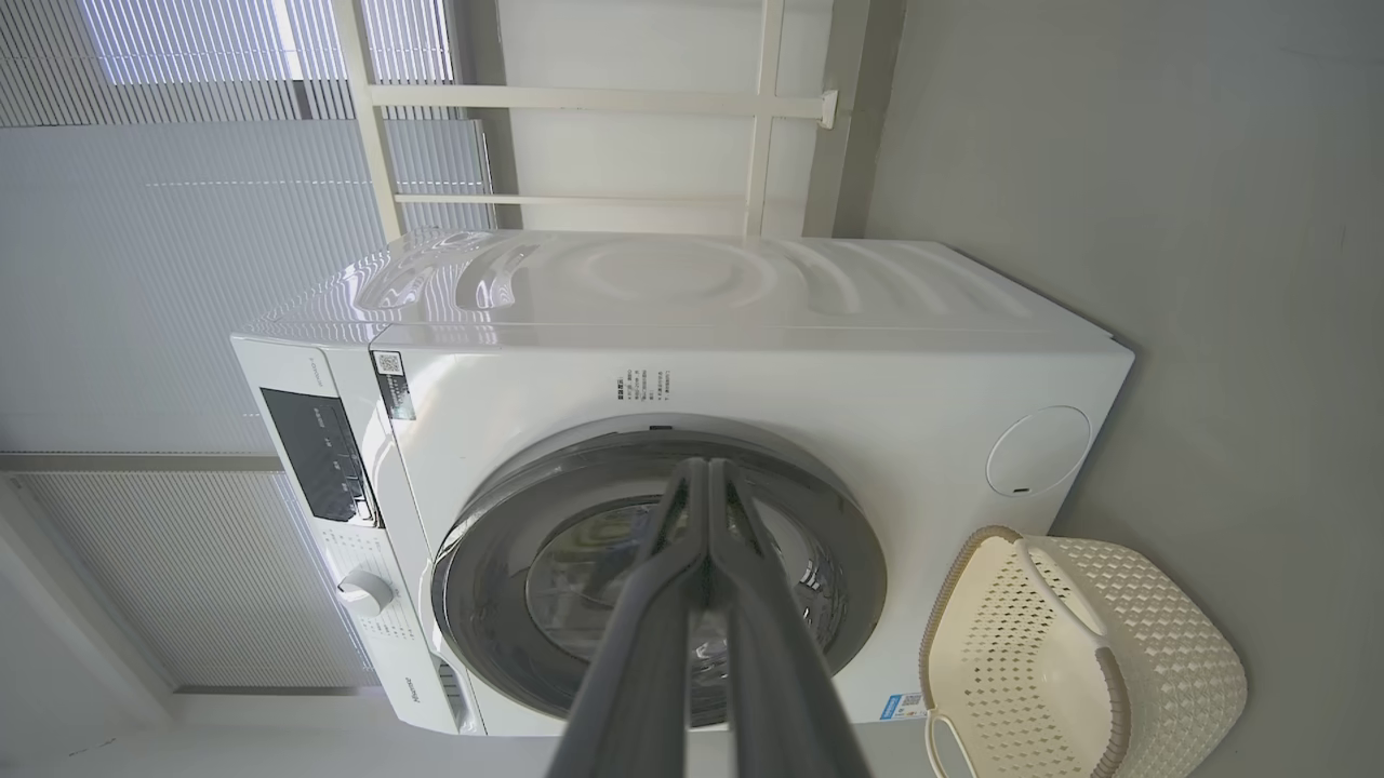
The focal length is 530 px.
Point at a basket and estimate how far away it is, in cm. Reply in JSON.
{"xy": [1078, 668], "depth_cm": 55.7}
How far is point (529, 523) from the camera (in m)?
0.475
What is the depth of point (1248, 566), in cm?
37.2
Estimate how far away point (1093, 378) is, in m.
0.462
